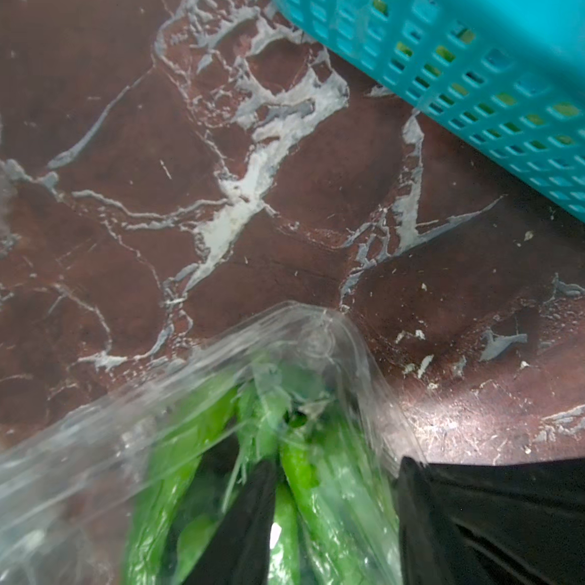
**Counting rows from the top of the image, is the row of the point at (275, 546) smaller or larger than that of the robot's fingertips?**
Larger.

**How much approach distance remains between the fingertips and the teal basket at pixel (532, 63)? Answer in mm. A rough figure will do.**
32 mm.

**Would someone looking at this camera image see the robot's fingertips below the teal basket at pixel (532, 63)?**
Yes.

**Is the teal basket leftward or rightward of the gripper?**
Right.

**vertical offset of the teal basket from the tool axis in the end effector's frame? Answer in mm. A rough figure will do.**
95 mm up.

